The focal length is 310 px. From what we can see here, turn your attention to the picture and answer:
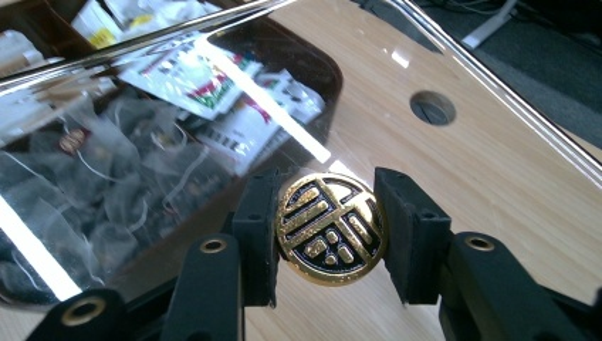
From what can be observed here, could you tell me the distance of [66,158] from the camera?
0.193 meters

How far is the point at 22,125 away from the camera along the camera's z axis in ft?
0.667

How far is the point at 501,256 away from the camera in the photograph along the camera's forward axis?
6.3cm

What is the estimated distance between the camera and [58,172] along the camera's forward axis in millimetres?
191

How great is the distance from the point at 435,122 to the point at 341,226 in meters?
0.264

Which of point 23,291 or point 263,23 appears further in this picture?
point 263,23

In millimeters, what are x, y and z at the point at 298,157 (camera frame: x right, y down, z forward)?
(-1, -11, 249)

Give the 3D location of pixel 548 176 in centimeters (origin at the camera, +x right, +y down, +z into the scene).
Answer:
(23.5, 0.6, 29.0)

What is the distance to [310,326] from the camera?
206 mm

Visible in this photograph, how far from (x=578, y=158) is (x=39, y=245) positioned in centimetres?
44.6

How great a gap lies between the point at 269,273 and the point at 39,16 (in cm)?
33.2

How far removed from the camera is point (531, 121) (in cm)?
32.8

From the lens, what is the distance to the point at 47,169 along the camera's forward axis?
0.631 ft

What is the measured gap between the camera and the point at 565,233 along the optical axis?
0.853 ft

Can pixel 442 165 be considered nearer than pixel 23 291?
No

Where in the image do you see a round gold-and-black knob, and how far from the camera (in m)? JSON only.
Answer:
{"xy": [331, 228], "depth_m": 0.090}

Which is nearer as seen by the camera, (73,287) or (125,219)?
(73,287)
